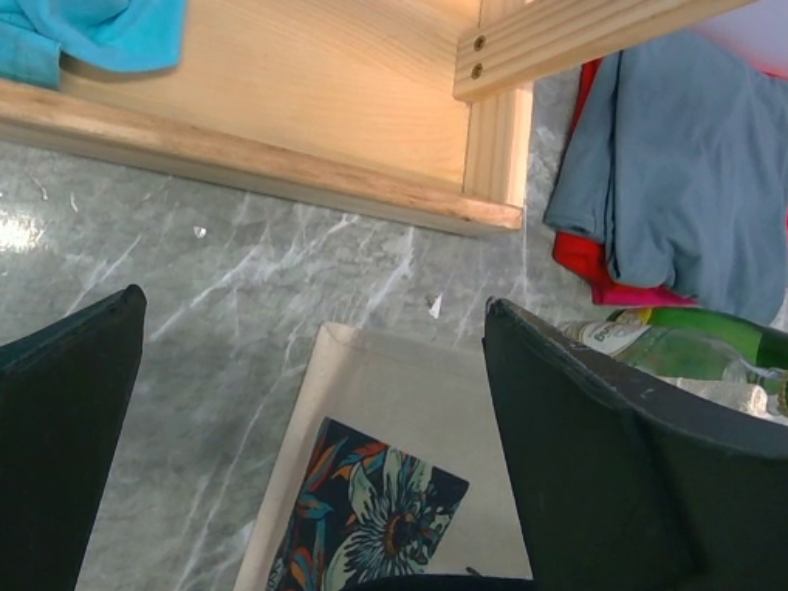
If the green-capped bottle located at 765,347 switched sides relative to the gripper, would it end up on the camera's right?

no

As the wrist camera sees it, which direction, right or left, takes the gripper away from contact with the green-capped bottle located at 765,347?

left

